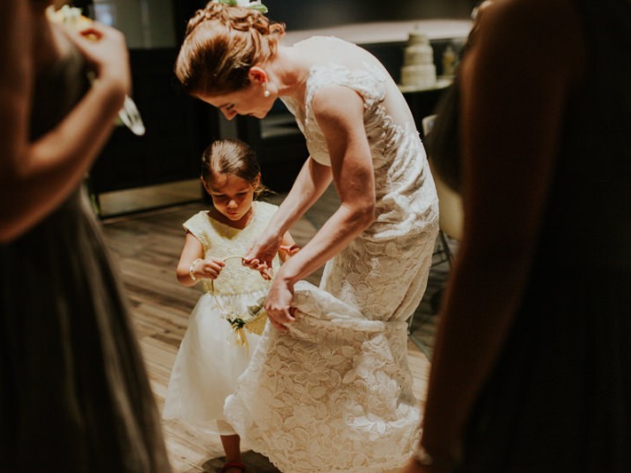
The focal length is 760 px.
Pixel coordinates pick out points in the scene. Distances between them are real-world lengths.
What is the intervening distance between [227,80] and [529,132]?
1.30m

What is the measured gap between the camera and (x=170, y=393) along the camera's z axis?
106 inches

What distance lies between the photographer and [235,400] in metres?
2.30

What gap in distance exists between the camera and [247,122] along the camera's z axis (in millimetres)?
7453

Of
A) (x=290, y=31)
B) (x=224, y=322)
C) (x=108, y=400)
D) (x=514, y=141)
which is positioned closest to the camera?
(x=514, y=141)

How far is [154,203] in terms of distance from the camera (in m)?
7.66

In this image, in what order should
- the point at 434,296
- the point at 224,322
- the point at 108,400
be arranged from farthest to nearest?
the point at 434,296 → the point at 224,322 → the point at 108,400

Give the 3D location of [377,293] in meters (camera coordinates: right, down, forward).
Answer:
(0.18, 0.16, 2.14)

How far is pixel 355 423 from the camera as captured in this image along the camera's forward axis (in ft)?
7.04

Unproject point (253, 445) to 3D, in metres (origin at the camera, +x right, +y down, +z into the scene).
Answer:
(-0.19, 0.64, 2.32)

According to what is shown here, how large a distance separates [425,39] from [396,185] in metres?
6.44

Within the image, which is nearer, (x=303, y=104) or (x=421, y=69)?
(x=303, y=104)

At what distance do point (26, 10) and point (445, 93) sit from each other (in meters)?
0.51

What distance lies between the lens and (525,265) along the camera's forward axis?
0.81m

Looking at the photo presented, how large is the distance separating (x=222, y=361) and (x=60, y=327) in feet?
5.53

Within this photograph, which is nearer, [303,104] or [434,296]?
[303,104]

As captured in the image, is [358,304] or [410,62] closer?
[358,304]

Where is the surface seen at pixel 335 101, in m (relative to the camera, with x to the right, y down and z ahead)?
(0.05, -0.33, 1.88)

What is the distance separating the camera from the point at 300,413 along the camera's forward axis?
2184 mm

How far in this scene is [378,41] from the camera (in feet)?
28.3

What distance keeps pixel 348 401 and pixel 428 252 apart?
0.49 metres

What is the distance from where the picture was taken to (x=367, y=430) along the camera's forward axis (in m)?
2.15

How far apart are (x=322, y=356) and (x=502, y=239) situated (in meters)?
1.40
